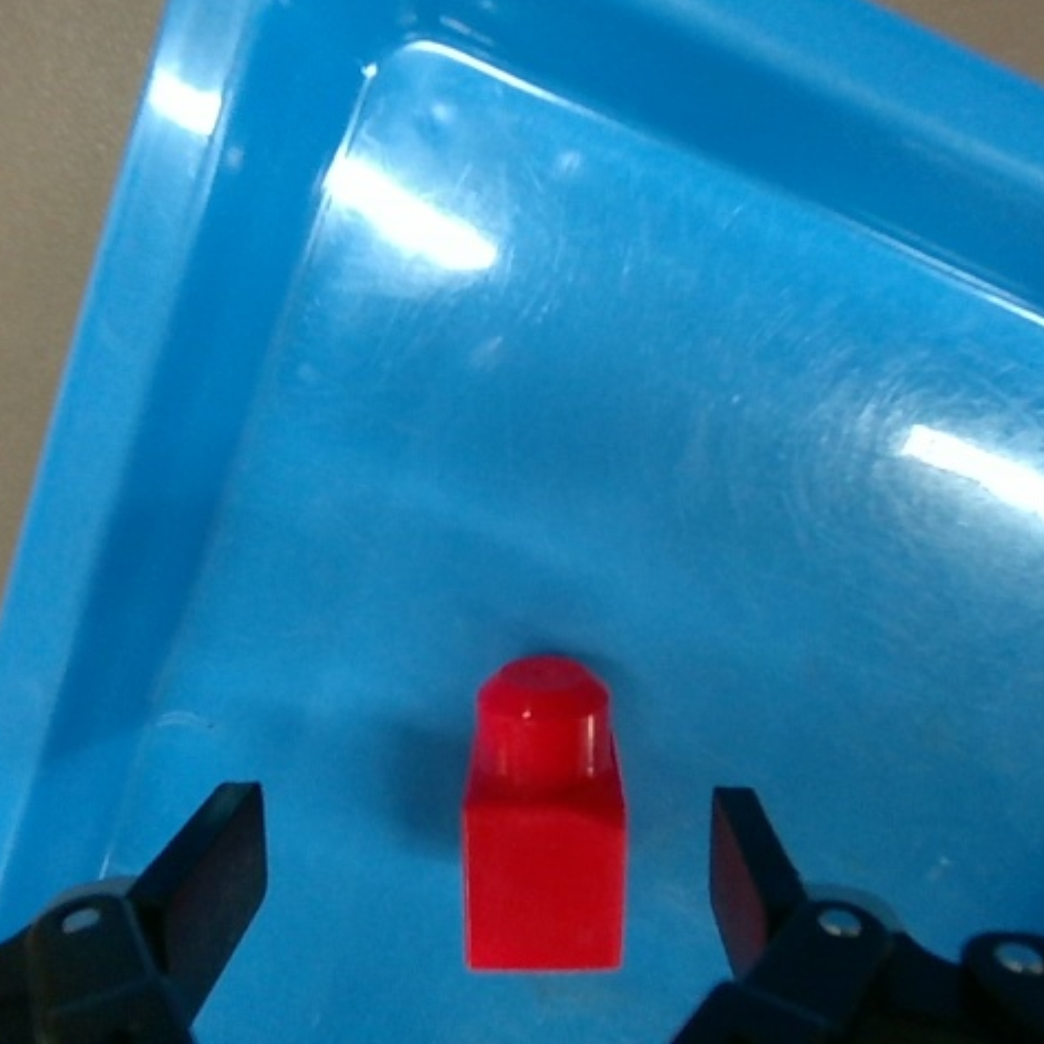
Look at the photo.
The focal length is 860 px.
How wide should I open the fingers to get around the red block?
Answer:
about 0.029 m
